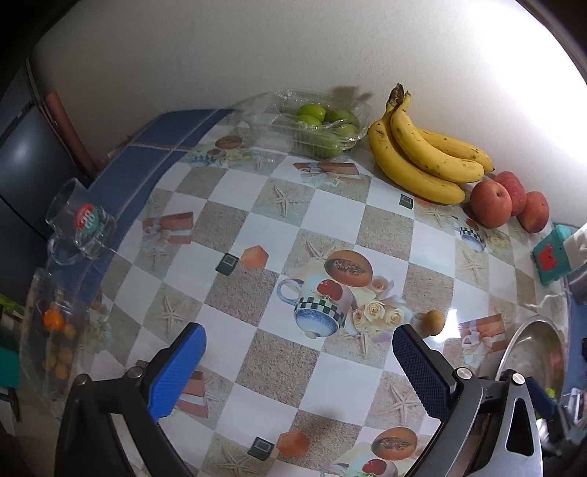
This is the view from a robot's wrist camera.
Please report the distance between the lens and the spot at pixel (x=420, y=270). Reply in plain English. It's 23.4 centimeters away.
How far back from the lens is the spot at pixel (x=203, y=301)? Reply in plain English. The depth is 23.0 centimeters.
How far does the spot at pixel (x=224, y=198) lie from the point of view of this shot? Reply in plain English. I'd say 28.5 centimeters.
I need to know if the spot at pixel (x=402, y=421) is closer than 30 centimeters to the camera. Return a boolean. True
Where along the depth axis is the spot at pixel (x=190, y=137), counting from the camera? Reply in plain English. Approximately 37.1 centimeters.
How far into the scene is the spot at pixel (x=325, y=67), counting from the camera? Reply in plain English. Its depth is about 28.7 centimeters.
